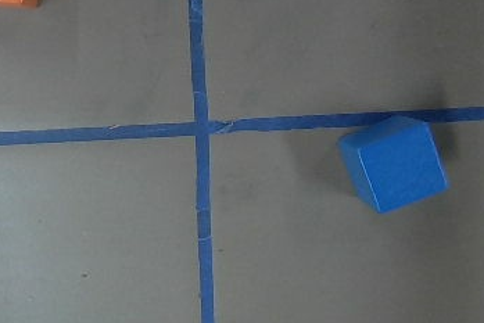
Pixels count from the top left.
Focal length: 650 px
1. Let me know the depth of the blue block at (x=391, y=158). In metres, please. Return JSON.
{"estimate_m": 0.422}
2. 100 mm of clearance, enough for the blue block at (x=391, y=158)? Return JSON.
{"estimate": true}
